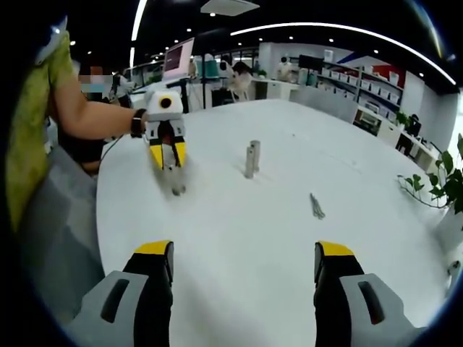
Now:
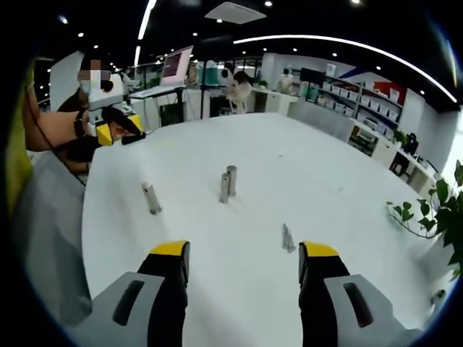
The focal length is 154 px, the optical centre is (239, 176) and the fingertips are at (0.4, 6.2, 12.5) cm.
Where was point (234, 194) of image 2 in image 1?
[257, 170]
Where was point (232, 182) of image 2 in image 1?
[256, 156]
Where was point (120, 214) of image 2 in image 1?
[140, 198]
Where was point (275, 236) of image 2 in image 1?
[304, 205]
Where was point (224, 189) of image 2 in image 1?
[249, 163]
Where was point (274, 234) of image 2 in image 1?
[303, 204]
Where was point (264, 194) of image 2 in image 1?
[286, 168]
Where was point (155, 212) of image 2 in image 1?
[178, 193]
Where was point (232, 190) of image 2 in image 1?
[256, 165]
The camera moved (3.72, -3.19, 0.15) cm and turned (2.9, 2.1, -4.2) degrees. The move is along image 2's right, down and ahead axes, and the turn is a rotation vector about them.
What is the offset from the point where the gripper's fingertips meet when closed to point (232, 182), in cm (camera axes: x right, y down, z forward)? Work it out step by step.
In image 1: (256, 156)
Lens distortion: small
Without the rotation = (256, 156) rotated by (-2.9, -2.1, 4.2) degrees = (251, 165)
Shift in x = 251 − 232 = 19 px
Pixels from centre = 251 − 239 = 12 px
Depth = (focal length × move right − pixels from centre × move ahead) / shift = (154 × 3.72 − 12 × 0.15) / 19 = (572.88 − 1.8) / 19 = 571.08 / 19 = 30.1 cm
Right of the camera = (x − centre x) × depth / focal length = (232 − 239) × 30.1 / 154 = -1.4 cm
Down from the camera = (y − centre y) × depth / focal length = (182 − 176) × 30.1 / 154 = 1.2 cm
Offset = (right, down, depth) − fingertips = (-1.4, 1.2, 30.1) − (0.4, 6.2, 12.5) = (-1.8, -5.0, 17.6) cm
Is that point where the fingertips would close? no
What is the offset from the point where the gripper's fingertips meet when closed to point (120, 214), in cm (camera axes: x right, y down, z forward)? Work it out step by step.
In image 1: (140, 198)
Lens distortion: too large to triangulate
Depth ≈ 23.0 cm
Right of the camera ≈ -23.4 cm
Down from the camera ≈ 7.4 cm
Offset = (right, down, depth) − fingertips = (-23.4, 7.4, 23.0) − (0.4, 6.2, 12.5) = (-23.8, 1.2, 10.5) cm
Is that point where the fingertips would close? no
